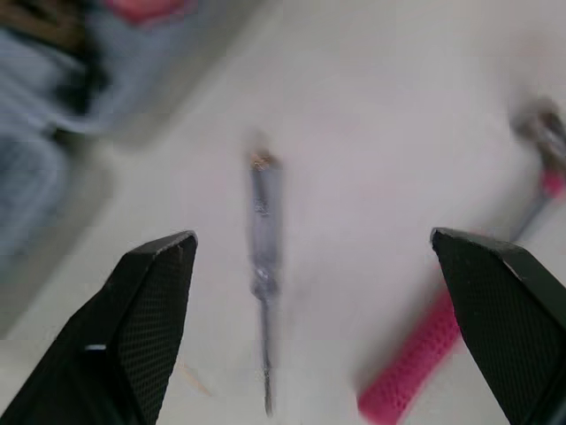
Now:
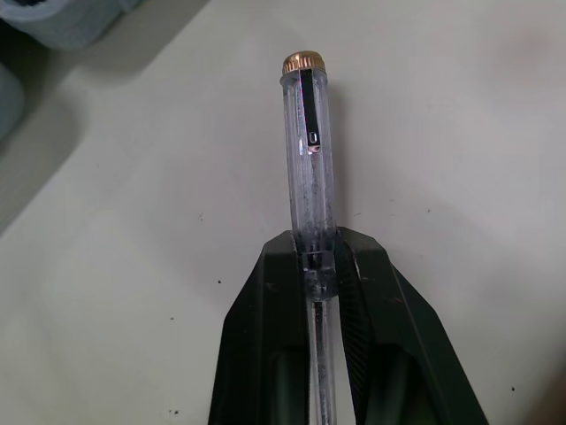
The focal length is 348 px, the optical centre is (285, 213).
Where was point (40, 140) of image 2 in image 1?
[89, 193]
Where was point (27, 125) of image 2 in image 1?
[80, 183]
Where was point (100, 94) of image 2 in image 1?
[127, 161]
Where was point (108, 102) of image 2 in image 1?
[133, 166]
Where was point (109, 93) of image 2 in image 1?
[133, 160]
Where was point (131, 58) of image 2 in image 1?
[146, 136]
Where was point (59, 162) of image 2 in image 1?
[103, 207]
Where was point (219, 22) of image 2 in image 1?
[206, 111]
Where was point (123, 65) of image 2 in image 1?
[141, 141]
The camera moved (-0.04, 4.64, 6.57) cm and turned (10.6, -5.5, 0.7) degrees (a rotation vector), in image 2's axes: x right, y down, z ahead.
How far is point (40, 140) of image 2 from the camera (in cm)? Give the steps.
In image 1: (89, 193)
Lens distortion: small
Without the rotation = (89, 193) rotated by (-10.6, 5.5, -0.7) degrees = (130, 259)
Shift in y = 259 − 140 = 119 px
Pixels from centre = 259 − 213 = 46 px
Depth = (focal length × move down − pixels from centre × move ahead) / shift = (348 × 4.64 − 46 × 6.57) / 119 = (1614.72 − 302.22) / 119 = 1312.5 / 119 = 11.0 cm
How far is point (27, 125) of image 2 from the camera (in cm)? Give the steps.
In image 1: (80, 183)
Lens distortion: small
Without the rotation = (80, 183) rotated by (-10.6, 5.5, -0.7) degrees = (122, 250)
Shift in y = 250 − 125 = 125 px
Pixels from centre = 250 − 213 = 37 px
Depth = (focal length × move down − pixels from centre × move ahead) / shift = (348 × 4.64 − 37 × 6.57) / 125 = (1614.72 − 243.09) / 125 = 1371.63 / 125 = 11.0 cm
